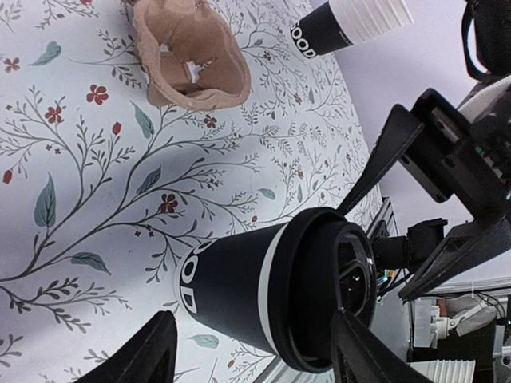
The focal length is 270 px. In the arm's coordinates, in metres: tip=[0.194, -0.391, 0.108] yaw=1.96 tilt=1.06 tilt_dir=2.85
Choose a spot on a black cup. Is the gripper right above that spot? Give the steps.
Black cup: pixel (268, 286)
Spot straight below the gripper: (137, 296)
Error right in the image ≈ 0.011 m
Error up in the image ≈ 0.014 m
Image right, in the arm's axes = (cos(yaw), sin(yaw)) = (cos(1.96), sin(1.96)) = (-0.379, 0.925)
Image up, in the arm's axes = (-sin(yaw), cos(yaw)) = (-0.925, -0.379)
Move = error right × image right + error up × image up = 0.011 × (-0.379, 0.925) + 0.014 × (-0.925, -0.379) = (-0.017, 0.005) m
New position = tip + move = (0.194, -0.391) + (-0.017, 0.005) = (0.177, -0.386) m
Distance to move = √((-0.017)² + 0.005²) = 0.018 m
Lined up (within 0.02 m)? 0.018 < 0.02, so yes
